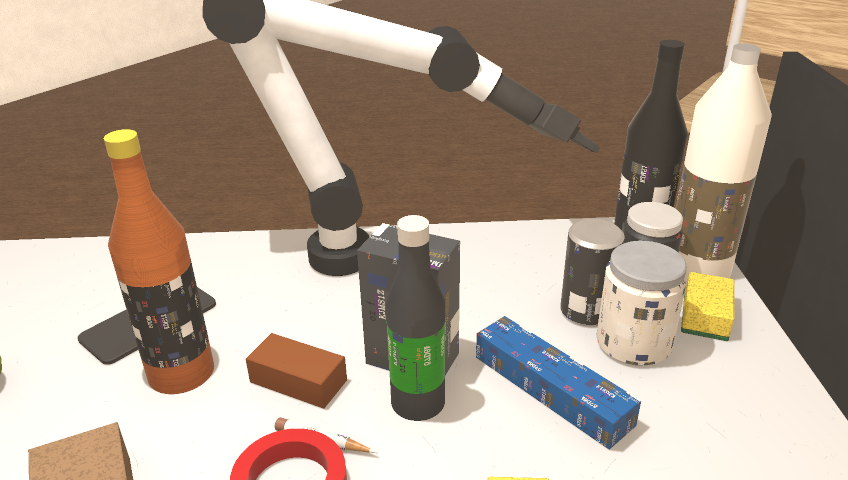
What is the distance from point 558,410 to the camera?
0.796 m

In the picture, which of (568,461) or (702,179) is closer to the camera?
(568,461)

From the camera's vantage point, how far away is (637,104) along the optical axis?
10.227ft

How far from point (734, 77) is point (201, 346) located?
0.690m

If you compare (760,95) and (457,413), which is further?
(760,95)

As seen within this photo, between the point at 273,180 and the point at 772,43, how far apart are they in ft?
5.314

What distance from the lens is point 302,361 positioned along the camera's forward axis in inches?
32.36

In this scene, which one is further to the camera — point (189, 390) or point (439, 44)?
point (439, 44)

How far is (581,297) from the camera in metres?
0.901

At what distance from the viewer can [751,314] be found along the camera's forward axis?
37.00 inches

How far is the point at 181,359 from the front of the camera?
0.814 m

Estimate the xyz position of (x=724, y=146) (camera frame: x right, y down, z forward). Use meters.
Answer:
(0.361, -0.112, 0.888)

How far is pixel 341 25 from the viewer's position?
0.891 meters

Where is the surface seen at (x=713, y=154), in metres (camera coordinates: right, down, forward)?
(0.353, -0.104, 0.899)

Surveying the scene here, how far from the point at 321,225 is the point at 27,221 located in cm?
180.6

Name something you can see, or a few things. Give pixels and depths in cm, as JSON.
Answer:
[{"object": "jar", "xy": [641, 302], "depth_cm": 80.9}]

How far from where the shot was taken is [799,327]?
1.014 meters

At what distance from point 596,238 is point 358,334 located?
1.025 feet
